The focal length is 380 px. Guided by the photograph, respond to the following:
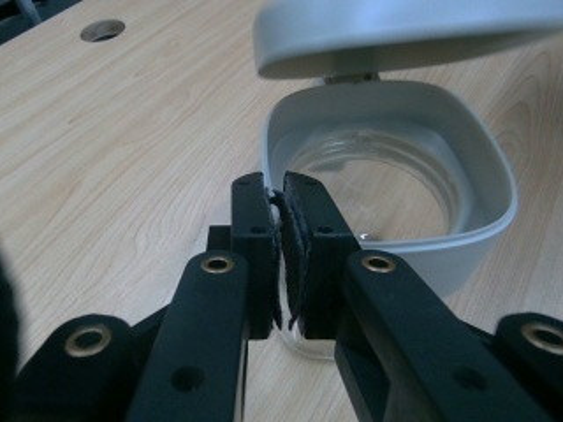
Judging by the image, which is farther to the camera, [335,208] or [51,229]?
[51,229]

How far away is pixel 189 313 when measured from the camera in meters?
0.06

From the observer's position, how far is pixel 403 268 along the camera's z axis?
77 mm

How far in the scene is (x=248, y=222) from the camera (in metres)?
0.09

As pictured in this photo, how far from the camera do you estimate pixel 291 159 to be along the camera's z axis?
189 mm

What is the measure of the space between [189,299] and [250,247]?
0.072ft

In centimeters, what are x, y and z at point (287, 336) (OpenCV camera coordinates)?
(0.3, 6.4, 19.6)

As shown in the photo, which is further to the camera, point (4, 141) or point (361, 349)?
point (4, 141)

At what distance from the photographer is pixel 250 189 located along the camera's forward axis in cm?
10.8

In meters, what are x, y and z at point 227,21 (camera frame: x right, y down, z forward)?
(-0.058, -0.201, 0.401)

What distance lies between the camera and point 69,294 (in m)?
0.21

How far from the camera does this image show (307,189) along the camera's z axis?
4.14 inches

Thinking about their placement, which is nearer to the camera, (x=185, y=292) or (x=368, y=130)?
(x=185, y=292)

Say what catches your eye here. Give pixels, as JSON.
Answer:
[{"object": "white collar", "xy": [479, 218]}]

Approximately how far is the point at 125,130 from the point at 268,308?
0.26m

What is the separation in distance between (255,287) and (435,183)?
139 mm

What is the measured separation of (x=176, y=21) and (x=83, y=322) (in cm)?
41.9

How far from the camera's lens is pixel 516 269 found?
8.67 inches
